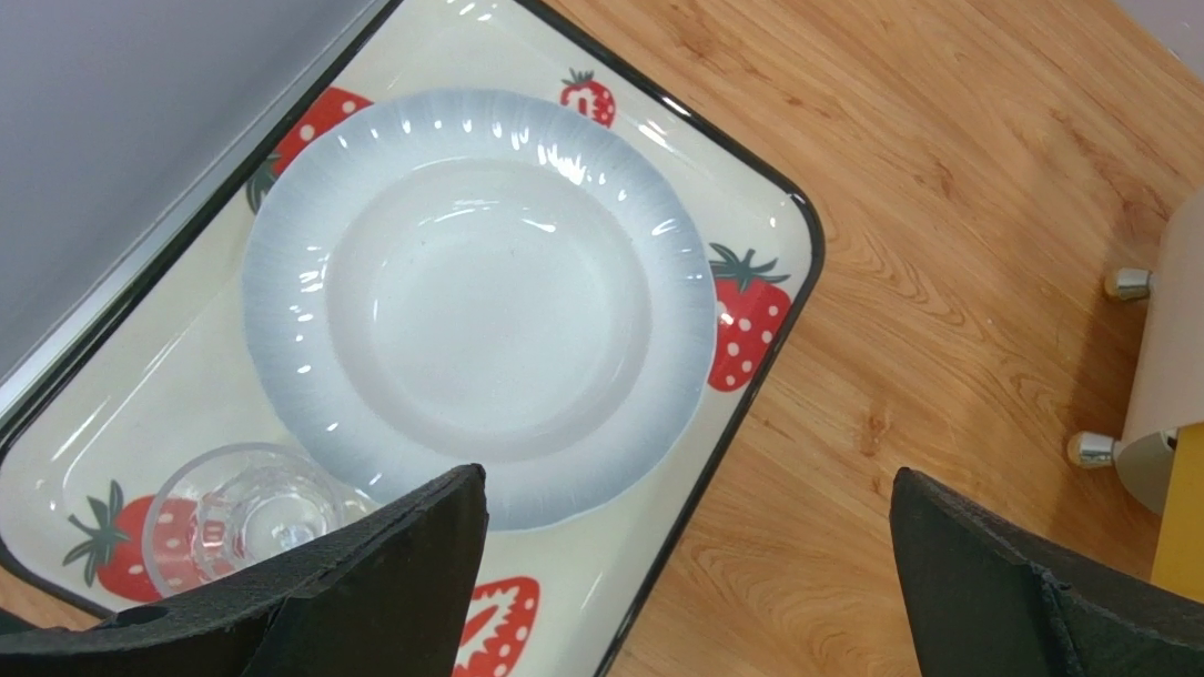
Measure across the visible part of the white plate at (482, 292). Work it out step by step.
Physical size ≈ 20.7 cm
Edges: (247, 248), (710, 362)
Size in the image = √((710 − 247)² + (362 − 248)²) = 477 px
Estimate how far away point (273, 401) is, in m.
0.289
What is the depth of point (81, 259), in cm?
31.2
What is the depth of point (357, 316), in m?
0.327
